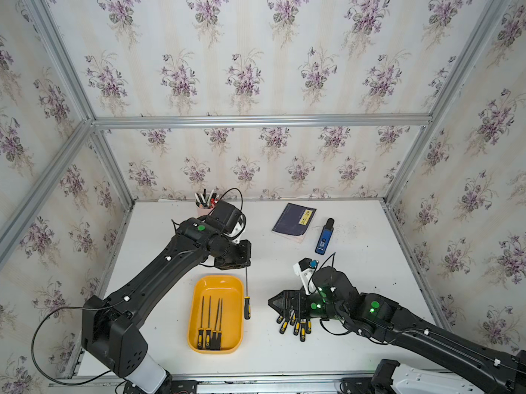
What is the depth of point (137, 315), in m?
0.436
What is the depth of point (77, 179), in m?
0.919
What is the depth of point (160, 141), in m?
1.049
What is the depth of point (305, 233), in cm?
109.4
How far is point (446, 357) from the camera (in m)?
0.460
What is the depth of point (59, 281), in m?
0.822
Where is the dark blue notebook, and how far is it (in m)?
(293, 225), 1.124 m
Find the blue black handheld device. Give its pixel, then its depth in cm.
(321, 247), 103.5 cm
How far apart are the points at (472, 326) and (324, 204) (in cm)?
66.6
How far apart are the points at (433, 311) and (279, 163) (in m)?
0.775
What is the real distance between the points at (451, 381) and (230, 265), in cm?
51.6
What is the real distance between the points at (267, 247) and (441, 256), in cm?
62.2
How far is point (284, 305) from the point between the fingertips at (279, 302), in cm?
10.2
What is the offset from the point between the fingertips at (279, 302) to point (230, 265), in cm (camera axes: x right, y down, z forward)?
-13.1, -10.7, -4.7
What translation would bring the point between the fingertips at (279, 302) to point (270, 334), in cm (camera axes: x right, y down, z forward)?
-1.7, 13.2, 11.5
